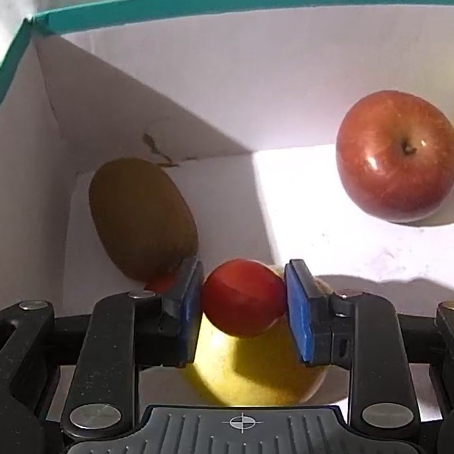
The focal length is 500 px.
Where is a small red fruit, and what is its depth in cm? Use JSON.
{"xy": [244, 296], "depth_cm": 12.9}
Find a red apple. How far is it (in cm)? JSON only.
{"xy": [396, 144], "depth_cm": 22.9}
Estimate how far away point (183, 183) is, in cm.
27.8
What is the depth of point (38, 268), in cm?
19.9
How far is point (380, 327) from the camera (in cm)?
8.4
